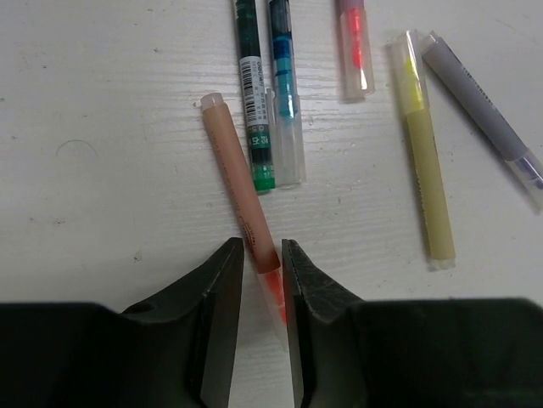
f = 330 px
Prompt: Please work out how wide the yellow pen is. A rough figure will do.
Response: roughly 11mm

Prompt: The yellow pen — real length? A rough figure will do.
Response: roughly 124mm

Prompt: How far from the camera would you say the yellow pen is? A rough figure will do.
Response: roughly 164mm

